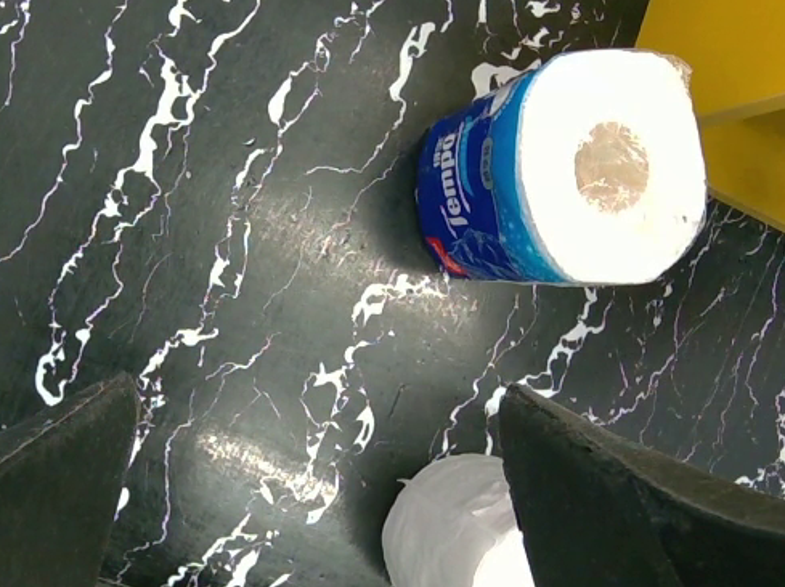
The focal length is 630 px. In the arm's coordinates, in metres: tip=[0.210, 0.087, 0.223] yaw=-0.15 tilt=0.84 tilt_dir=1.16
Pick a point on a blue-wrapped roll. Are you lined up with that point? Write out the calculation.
Blue-wrapped roll: pixel (565, 172)
Where the gripper would land if lowered straight down: (212, 322)
Gap right in the picture ≈ 0.141 m
Gap up in the picture ≈ 0.073 m
Picture right, in the arm's axes = (cos(yaw), sin(yaw)) = (cos(-0.15), sin(-0.15)) = (0.989, -0.149)
Picture up, in the arm's axes = (-sin(yaw), cos(yaw)) = (0.149, 0.989)
Move = gap right × picture right + gap up × picture up = 0.141 × (0.989, -0.149) + 0.073 × (0.149, 0.989) = (0.150, 0.051) m
Target = tip + move = (0.210, 0.087) + (0.150, 0.051) = (0.360, 0.138) m
Length of the move = √(0.150² + 0.051²) = 0.158 m
Lined up (within 0.02 m)? 0.158 ≥ 0.02, so no
